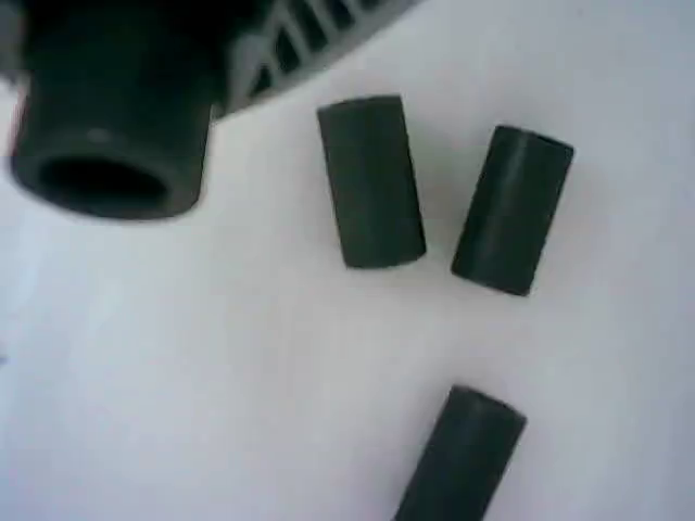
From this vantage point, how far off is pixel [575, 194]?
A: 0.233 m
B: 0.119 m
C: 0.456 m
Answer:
A
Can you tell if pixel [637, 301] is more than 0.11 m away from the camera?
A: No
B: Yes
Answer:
B
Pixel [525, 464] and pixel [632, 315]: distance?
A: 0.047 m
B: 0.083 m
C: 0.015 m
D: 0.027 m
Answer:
B
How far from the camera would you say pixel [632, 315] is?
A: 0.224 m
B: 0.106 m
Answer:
A
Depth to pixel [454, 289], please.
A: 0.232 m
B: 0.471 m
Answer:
A
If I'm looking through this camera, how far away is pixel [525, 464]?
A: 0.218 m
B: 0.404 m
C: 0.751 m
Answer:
A
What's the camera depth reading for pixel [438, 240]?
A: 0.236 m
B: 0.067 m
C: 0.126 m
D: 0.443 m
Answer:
A
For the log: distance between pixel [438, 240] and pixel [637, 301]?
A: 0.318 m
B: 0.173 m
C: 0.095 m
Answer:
C
